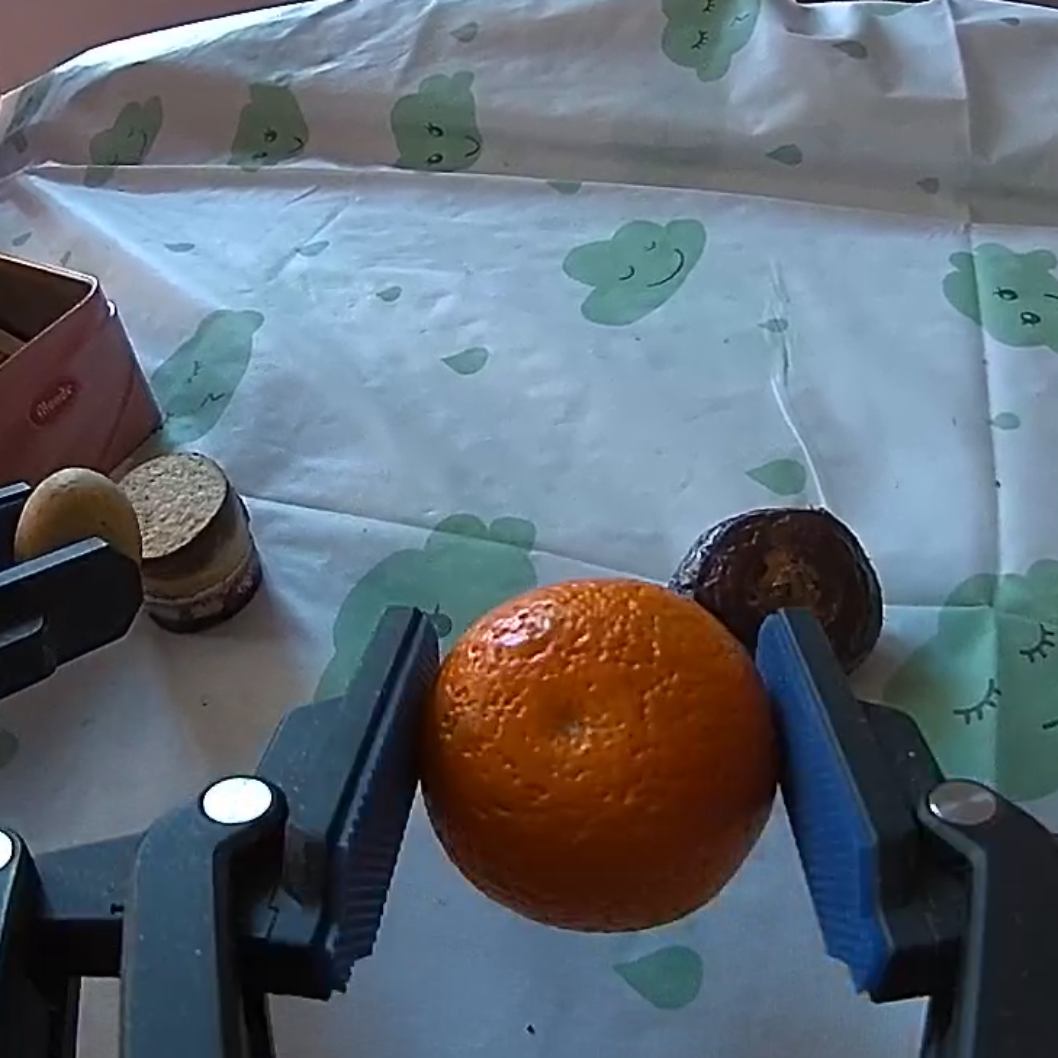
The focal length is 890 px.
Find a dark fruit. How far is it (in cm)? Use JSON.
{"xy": [745, 568], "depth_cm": 16.1}
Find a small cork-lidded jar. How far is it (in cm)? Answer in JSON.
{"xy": [198, 568], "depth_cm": 17.8}
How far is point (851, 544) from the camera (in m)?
0.164
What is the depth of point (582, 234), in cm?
31.5
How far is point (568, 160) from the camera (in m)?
0.353
